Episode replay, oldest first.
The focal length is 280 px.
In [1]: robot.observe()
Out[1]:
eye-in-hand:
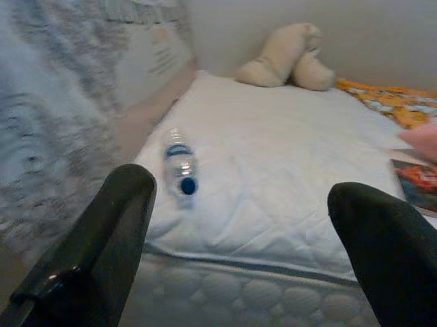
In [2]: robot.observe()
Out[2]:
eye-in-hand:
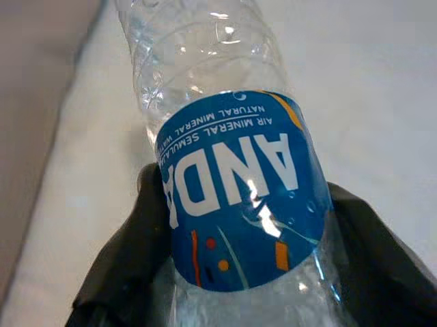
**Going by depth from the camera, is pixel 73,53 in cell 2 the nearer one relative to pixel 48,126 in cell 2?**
no

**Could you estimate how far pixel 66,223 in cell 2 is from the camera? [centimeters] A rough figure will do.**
16 cm

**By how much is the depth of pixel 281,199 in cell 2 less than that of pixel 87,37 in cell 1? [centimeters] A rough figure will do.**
44 cm

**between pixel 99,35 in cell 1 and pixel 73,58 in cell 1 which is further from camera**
pixel 99,35 in cell 1

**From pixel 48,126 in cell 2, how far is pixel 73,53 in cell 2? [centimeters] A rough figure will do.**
9 cm

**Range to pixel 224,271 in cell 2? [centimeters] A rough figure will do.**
6 cm

